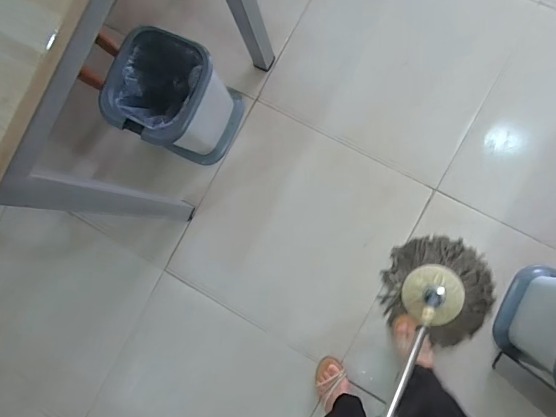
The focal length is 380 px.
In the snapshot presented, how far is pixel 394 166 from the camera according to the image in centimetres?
109.2

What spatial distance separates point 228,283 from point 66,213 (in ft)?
1.897

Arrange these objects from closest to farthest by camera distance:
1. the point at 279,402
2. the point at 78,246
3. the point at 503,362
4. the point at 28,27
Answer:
the point at 28,27 < the point at 503,362 < the point at 279,402 < the point at 78,246

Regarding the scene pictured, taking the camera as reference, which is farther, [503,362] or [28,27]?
[503,362]

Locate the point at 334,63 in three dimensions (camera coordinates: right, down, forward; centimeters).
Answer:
(16.8, -43.3, 114.3)

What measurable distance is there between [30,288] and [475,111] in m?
1.470

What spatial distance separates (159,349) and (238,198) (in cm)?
52.2

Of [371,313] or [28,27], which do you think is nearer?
[28,27]

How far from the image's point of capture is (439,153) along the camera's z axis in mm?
1077

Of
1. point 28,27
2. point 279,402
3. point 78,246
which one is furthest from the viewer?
point 78,246

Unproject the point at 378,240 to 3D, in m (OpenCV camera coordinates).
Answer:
(0.286, 0.092, 1.095)

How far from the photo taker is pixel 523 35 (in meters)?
1.054

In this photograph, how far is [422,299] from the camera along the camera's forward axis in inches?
41.03

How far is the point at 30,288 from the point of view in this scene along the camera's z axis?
4.103 ft

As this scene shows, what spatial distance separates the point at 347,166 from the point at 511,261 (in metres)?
0.510

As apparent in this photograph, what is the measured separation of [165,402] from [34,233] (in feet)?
2.233

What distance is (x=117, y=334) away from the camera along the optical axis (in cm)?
117.5

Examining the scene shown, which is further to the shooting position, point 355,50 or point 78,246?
point 78,246

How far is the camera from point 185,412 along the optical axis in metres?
1.174

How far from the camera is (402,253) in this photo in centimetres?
107.6

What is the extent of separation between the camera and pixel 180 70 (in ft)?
3.124

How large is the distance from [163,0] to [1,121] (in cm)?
94.0

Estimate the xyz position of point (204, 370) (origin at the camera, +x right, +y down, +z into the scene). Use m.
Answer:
(-0.225, 0.499, 1.183)
